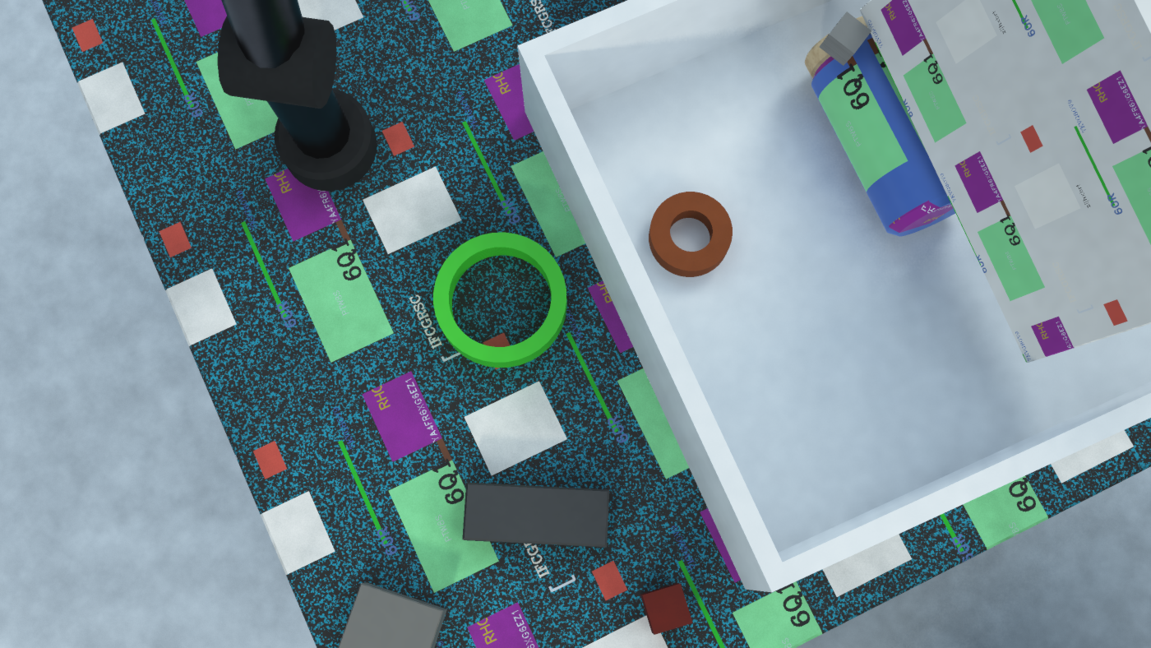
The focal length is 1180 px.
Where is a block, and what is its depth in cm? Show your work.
Position in the image: (536, 515)
Endpoints: (464, 511), (608, 518)
Span in pixels = sqrt((608 - 464)^2 + (518 - 511)^2) = 144 px
Physical span ≈ 10.3 cm
Depth = focal length * physical span / span in pixels = 1180 * 10.3 / 144 = 84.4 cm
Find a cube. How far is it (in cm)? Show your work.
Position in the image: (845, 39)
Endpoints: (832, 56), (858, 21)
Span in pixels = sqrt((858 - 832)^2 + (56 - 21)^2) = 44 px
Physical span ≈ 2.9 cm
Depth = focal length * physical span / span in pixels = 1180 * 2.9 / 44 = 77.8 cm
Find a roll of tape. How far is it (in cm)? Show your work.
Position in the image: (700, 212)
Endpoints: (670, 272), (709, 195)
Span in pixels = sqrt((709 - 670)^2 + (272 - 195)^2) = 86 px
Physical span ≈ 6.6 cm
Depth = focal length * physical span / span in pixels = 1180 * 6.6 / 86 = 90.6 cm
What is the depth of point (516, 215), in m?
0.911
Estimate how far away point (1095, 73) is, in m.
0.692
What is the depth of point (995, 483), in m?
0.750
